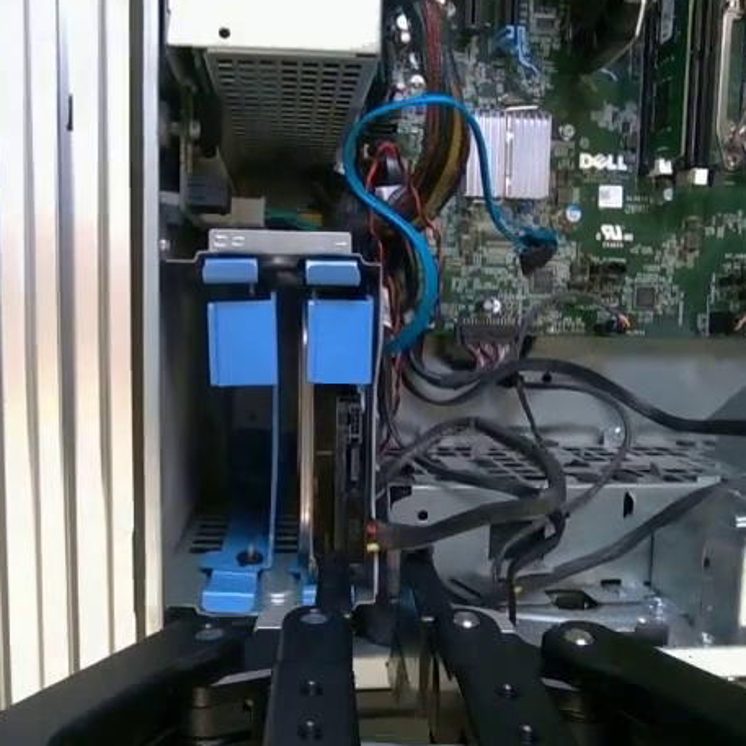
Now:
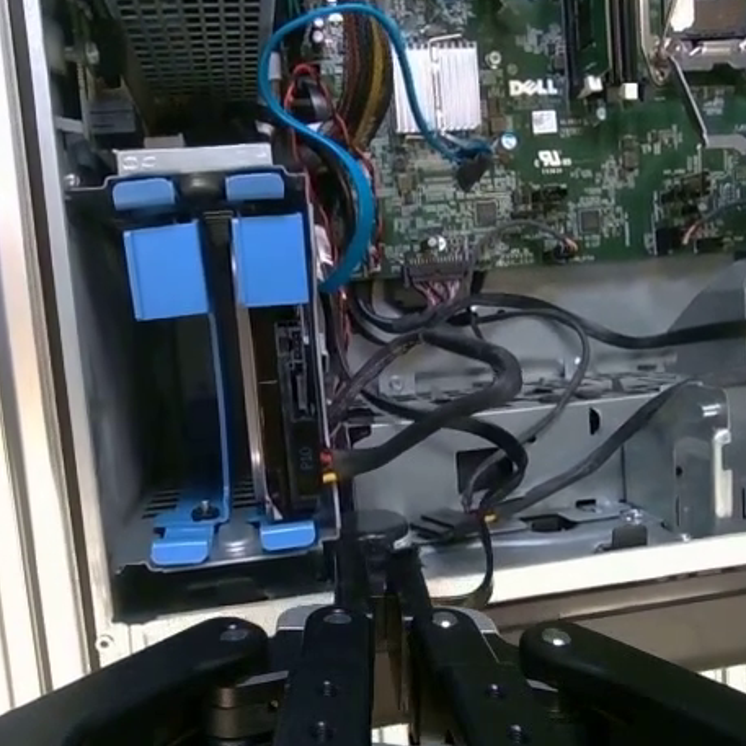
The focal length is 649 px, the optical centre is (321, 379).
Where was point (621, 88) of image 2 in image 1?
[690, 173]
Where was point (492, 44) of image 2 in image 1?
[566, 117]
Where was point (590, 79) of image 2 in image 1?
[660, 161]
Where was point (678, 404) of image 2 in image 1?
[713, 507]
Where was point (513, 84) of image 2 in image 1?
[583, 157]
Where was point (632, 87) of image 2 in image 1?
[702, 172]
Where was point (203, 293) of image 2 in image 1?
[274, 366]
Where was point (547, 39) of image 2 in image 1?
[622, 117]
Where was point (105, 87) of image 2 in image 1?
[201, 156]
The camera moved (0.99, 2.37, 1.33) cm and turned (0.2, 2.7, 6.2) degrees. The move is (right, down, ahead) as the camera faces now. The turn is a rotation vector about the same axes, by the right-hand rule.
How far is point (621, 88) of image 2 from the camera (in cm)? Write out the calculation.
Same point in image 1: (690, 173)
Lens distortion: small
With the camera's turn undone = (690, 173) rotated by (-0.2, -2.7, -6.2) degrees = (627, 144)
Shift in y = 144 - 88 = 56 px
Pixels from centre = 144 - 379 = -235 px
Depth = (focal length * move down - pixels from centre * move ahead) / shift = (649 * 2.37 - (-235) * 1.33) / 56 = (1538.13 - (-312.55)) / 56 = 1850.68 / 56 = 33.0 cm
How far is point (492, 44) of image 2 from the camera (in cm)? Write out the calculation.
Same point in image 1: (566, 117)
Lens distortion: small
With the camera's turn undone = (566, 117) rotated by (-0.2, -2.7, -6.2) degrees = (502, 101)
Shift in y = 101 - 44 = 57 px
Pixels from centre = 101 - 379 = -278 px
Depth = (focal length * move down - pixels from centre * move ahead) / shift = (649 * 2.37 - (-278) * 1.33) / 57 = (1538.13 - (-369.74)) / 57 = 1907.87 / 57 = 33.5 cm
